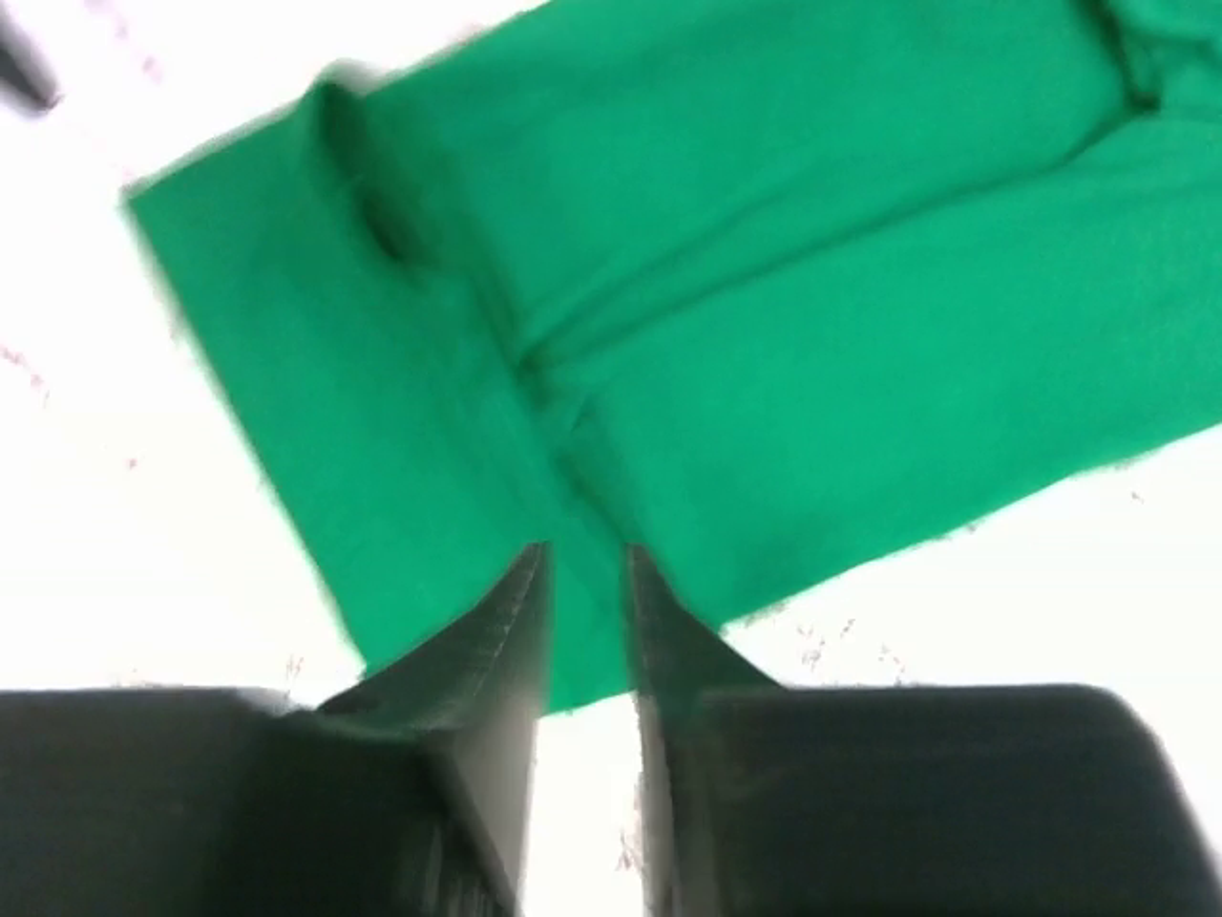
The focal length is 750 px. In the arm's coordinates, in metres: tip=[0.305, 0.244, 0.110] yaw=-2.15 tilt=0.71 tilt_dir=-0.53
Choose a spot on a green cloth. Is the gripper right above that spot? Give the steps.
Green cloth: pixel (760, 291)
Where the gripper would land: (607, 480)
Offset right in the image: about 0.045 m
Offset up in the image: about 0.057 m
Image right, in the arm's axes = (cos(yaw), sin(yaw)) = (cos(-2.15), sin(-2.15)) = (-0.547, -0.837)
Image up, in the arm's axes = (-sin(yaw), cos(yaw)) = (0.837, -0.547)
Move = offset right * image right + offset up * image up = 0.045 * (-0.547, -0.837) + 0.057 * (0.837, -0.547) = (0.023, -0.069) m
Target = tip + move = (0.305, 0.244) + (0.023, -0.069) = (0.328, 0.175) m
Distance to move = sqrt(0.023^2 + (-0.069)^2) = 0.073 m
Lined up (within 0.02 m)? 0.073 >= 0.02, so no
